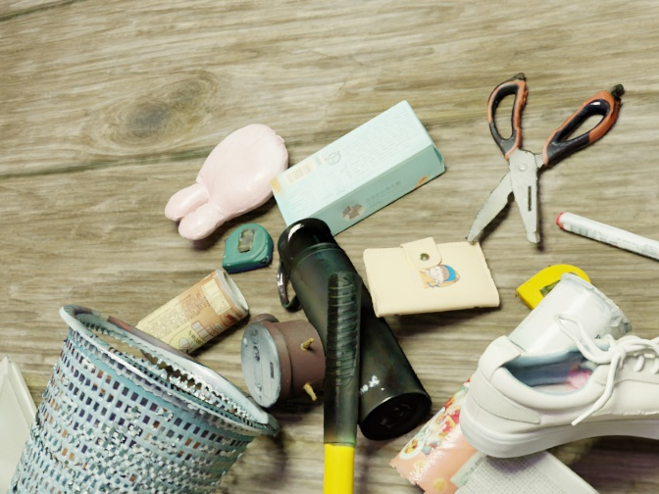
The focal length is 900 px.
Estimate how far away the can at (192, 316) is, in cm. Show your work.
Edges: (145, 332), (230, 276)
Real size across the line of sight: about 10.8 cm
Size in pixels = sqrt((230 - 145)^2 + (332 - 276)^2) = 102 px
Depth = focal length * real size / size in pixels = 900 * 10.8 / 102 = 95.3 cm
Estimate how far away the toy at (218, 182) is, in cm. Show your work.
Edges: (280, 135), (180, 235)
Real size across the line of sight: about 16.1 cm
Size in pixels = sqrt((280 - 180)^2 + (235 - 135)^2) = 141 px
Depth = focal length * real size / size in pixels = 900 * 16.1 / 141 = 102.8 cm
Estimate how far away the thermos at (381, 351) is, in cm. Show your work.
Edges: (284, 231), (409, 432)
Real size across the line of sight: about 22.9 cm
Size in pixels = sqrt((409 - 284)^2 + (432 - 231)^2) = 237 px
Depth = focal length * real size / size in pixels = 900 * 22.9 / 237 = 87.0 cm
